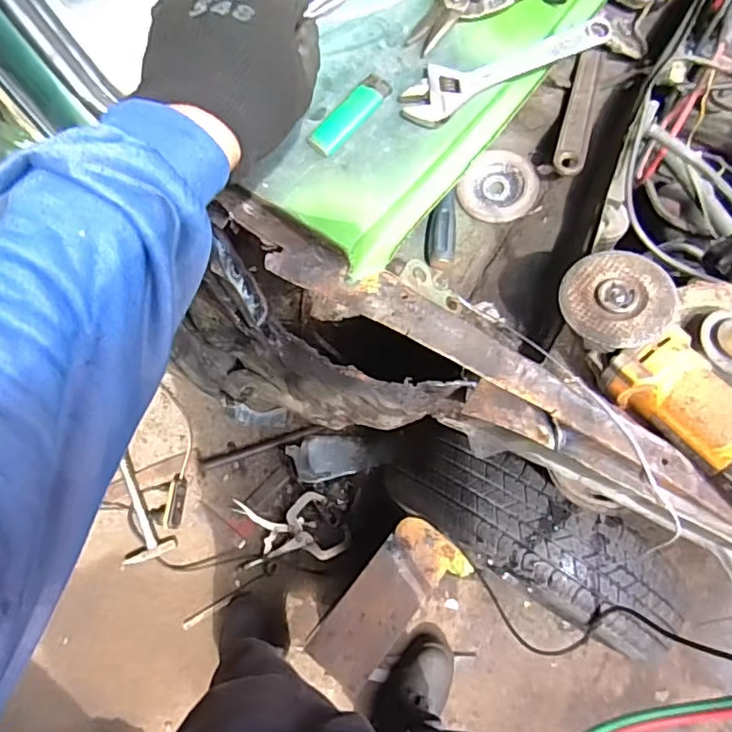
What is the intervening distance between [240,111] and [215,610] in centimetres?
124.7

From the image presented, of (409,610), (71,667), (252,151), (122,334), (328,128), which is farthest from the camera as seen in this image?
(71,667)

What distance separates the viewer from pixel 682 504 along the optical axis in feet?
1.550

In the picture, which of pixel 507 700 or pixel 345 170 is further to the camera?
pixel 507 700

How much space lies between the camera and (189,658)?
4.227 ft

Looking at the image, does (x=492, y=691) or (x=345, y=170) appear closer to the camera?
(x=345, y=170)

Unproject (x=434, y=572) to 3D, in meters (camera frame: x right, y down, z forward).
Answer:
(0.133, 0.400, 1.124)

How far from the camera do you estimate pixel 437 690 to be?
122.6 centimetres

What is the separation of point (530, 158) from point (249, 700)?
2.196ft

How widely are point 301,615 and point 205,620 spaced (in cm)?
21.7

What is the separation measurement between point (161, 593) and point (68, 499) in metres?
1.218

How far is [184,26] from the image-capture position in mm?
319

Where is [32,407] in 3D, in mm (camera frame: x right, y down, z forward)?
(-134, 17, 232)

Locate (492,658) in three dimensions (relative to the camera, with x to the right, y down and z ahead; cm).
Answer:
(29.0, 67.3, 133.2)

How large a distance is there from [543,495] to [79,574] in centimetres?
106.6

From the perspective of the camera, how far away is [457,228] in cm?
62.6

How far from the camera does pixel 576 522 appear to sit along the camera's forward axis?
0.808 metres

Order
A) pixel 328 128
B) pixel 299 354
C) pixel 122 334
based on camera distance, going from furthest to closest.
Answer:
1. pixel 299 354
2. pixel 328 128
3. pixel 122 334

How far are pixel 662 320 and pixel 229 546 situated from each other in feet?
3.813

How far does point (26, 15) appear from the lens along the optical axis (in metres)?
0.414

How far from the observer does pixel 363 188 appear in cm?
47.4

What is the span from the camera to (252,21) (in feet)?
1.033
